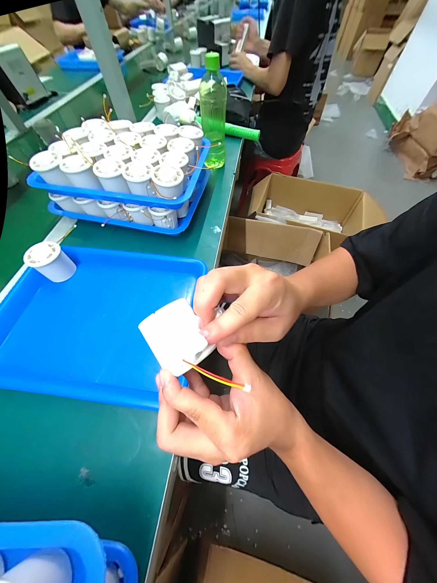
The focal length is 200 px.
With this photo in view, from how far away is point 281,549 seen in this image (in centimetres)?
64.5

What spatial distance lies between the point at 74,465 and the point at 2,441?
0.373 ft

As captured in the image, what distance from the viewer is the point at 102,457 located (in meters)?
0.255

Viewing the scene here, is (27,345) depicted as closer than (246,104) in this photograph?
Yes

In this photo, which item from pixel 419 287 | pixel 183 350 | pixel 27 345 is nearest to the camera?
pixel 183 350

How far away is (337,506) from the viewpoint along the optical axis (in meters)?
0.198

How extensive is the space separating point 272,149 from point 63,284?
1.237 meters

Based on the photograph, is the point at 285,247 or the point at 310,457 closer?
the point at 310,457

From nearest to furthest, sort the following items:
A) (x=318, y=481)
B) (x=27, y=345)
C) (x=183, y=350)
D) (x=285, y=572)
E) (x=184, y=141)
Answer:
(x=183, y=350), (x=318, y=481), (x=27, y=345), (x=184, y=141), (x=285, y=572)

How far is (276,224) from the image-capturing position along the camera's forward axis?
890 mm

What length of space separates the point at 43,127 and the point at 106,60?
11.88 inches

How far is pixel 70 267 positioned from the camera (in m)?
0.374

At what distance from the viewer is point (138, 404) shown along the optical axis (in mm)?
260

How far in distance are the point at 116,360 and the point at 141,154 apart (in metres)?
0.396

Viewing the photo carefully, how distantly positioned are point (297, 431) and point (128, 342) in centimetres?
30.8

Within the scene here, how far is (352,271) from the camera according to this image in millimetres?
296

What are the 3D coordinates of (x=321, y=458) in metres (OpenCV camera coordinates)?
(0.103, 0.167, 0.196)

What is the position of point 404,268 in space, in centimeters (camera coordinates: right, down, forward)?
(23.0, -2.9, 24.3)

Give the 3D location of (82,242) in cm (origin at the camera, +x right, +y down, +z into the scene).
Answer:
(-30.4, -10.9, 43.7)

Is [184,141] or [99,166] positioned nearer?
[99,166]

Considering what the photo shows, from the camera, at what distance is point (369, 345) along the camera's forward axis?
272mm

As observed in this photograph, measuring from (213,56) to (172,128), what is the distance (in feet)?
0.499

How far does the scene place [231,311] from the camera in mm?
162
